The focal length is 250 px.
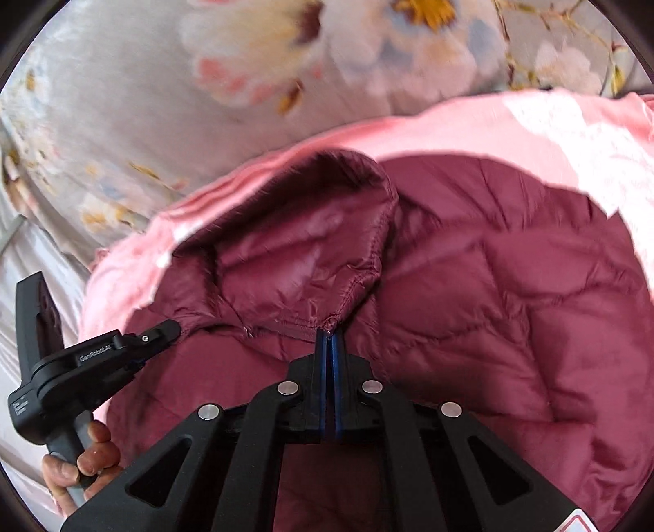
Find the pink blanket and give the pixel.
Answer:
(531, 127)

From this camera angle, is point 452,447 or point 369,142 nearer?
point 452,447

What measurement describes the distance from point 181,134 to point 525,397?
0.427 m

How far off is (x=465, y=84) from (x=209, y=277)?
380mm

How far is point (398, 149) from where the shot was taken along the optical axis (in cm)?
22.4

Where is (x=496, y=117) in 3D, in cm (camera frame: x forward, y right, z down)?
(19.3, 18.5, -17.1)

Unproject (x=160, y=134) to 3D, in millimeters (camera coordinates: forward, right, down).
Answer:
(265, -241, -202)

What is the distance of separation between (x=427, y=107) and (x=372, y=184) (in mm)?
215

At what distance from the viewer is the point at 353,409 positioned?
70 millimetres

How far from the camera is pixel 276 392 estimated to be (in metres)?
0.074

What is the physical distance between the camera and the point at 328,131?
29.8 centimetres

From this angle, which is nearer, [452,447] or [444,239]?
[452,447]

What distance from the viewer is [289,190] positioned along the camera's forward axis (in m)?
0.178

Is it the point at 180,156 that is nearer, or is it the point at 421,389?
the point at 421,389

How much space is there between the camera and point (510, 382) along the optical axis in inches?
2.84

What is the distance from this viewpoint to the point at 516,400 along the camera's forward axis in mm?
68

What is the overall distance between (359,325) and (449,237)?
0.071 meters

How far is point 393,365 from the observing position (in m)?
0.104
